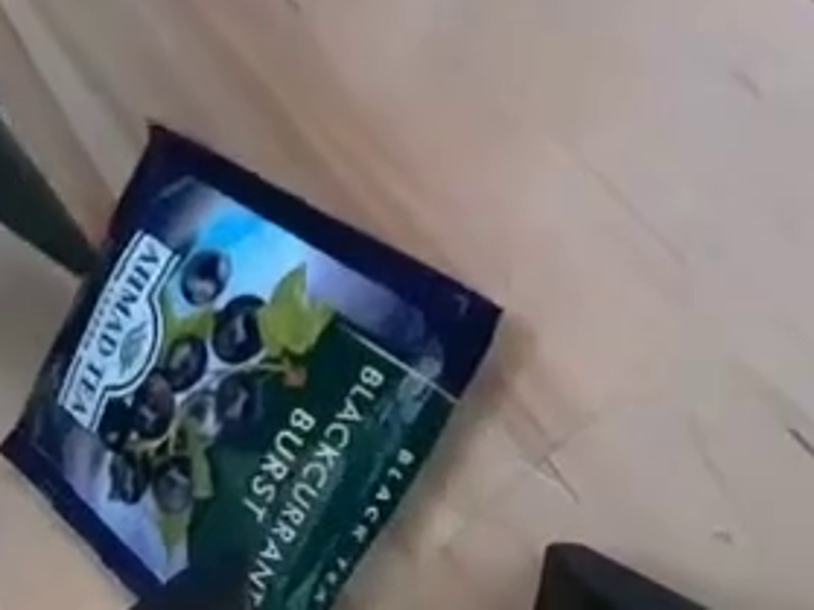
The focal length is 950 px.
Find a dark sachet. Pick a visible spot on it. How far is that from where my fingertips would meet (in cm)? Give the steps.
Where the fingertips would meet: pixel (414, 583), depth ≈ 10.9 cm
Dark sachet: pixel (264, 360), depth ≈ 12.8 cm
Ahead = object depth − fingertip depth = 12.8 − 10.9 = 1.9 cm
Right of the fingertips ≈ -1.8 cm
Down from the fingertips ≈ -2.7 cm
Distance = √(ahead² + right² + down²) = √(1.9² + (-1.8)² + (-2.7)²) = 3.8 cm
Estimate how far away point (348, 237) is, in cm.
12.3
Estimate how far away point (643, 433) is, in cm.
10.3
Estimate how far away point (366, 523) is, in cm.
11.6
